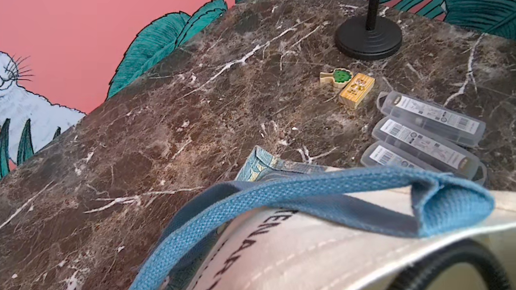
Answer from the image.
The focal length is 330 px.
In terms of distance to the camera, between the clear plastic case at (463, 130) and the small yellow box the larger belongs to the small yellow box.
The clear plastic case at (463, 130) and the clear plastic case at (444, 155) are 60 mm apart.
